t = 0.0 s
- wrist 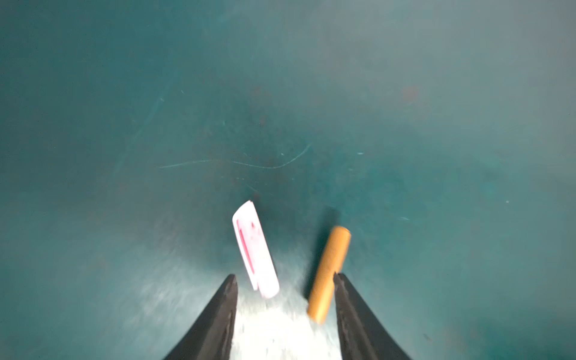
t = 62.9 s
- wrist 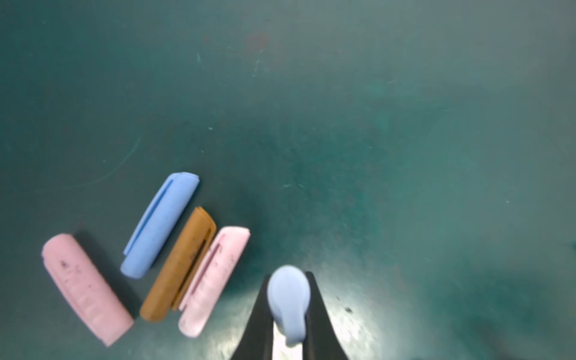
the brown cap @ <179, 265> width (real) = 0.7 inches
